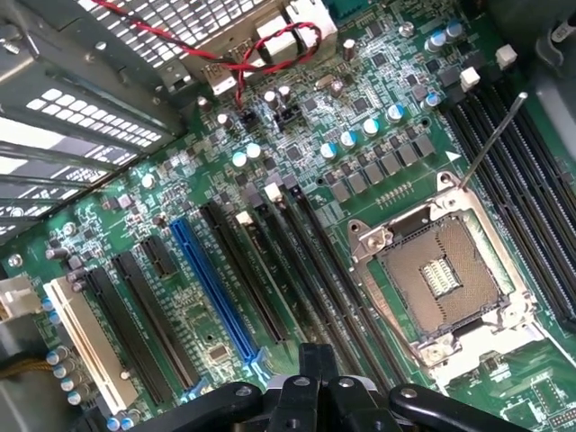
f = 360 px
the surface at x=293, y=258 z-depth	0.20 m
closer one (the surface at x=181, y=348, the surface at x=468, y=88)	the surface at x=468, y=88
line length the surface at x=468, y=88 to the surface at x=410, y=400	0.16 m
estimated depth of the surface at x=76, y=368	0.22 m
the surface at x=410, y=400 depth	0.09 m
